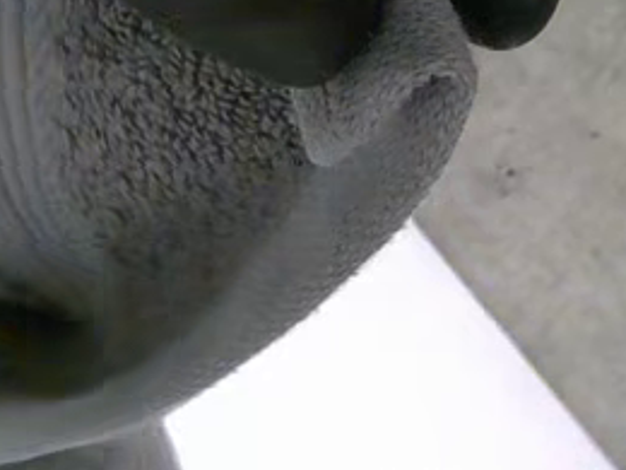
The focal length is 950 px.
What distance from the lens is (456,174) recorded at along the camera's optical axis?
66.9 cm

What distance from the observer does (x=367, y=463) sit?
0.466 m

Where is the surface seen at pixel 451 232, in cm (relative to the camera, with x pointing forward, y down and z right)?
(67.2, -0.2, 9.9)

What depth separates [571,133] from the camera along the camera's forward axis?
2.019 feet

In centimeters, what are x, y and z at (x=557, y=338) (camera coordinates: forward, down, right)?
(62.9, 7.0, 16.3)

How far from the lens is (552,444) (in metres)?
0.581

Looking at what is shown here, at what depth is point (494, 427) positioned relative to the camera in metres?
0.557

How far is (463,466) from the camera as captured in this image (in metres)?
0.509

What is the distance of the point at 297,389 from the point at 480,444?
0.404ft

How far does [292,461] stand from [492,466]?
0.140m

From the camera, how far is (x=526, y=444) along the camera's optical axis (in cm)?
56.4

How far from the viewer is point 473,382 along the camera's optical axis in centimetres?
57.7

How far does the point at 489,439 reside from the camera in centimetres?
54.5

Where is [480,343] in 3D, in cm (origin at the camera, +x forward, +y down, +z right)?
(61.7, 7.0, 10.9)
